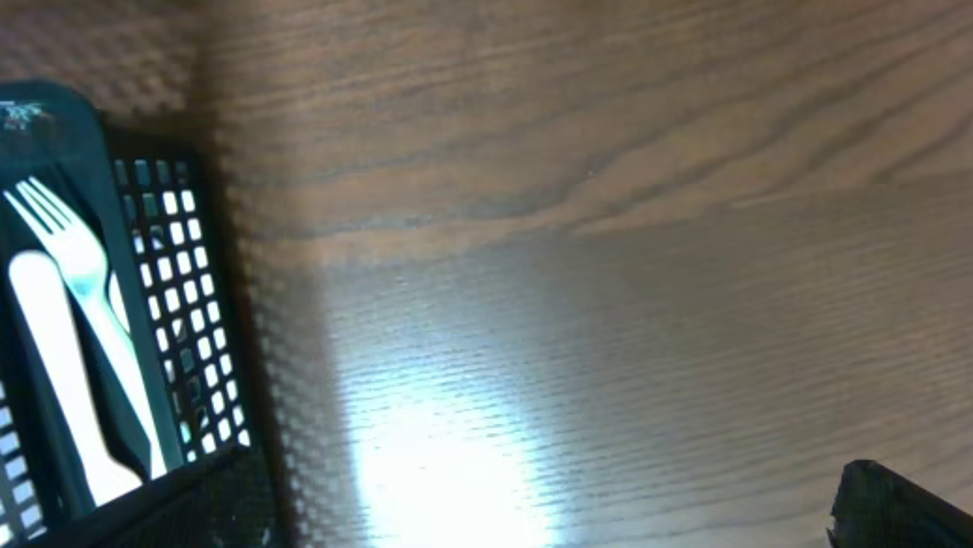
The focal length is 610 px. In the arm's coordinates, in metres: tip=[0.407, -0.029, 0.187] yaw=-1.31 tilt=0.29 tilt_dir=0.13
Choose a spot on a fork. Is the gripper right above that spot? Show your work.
Fork: at (74, 246)
Going straight down, the gripper lands at: (532, 291)
Offset right in the image ≈ -0.208 m
Offset up in the image ≈ 0.022 m
Image right, in the arm's axes = (cos(yaw), sin(yaw)) = (cos(-1.31), sin(-1.31)) = (0.258, -0.966)
Image up, in the arm's axes = (-sin(yaw), cos(yaw)) = (0.966, 0.258)
Move = offset right × image right + offset up × image up = -0.208 × (0.258, -0.966) + 0.022 × (0.966, 0.258) = (-0.032, 0.207) m
Target = tip + move = (0.407, -0.029) + (-0.032, 0.207) = (0.375, 0.178) m
Distance to move = √((-0.032)² + 0.207²) = 0.209 m
Lined up (within 0.02 m)? 0.209 ≥ 0.02, so no
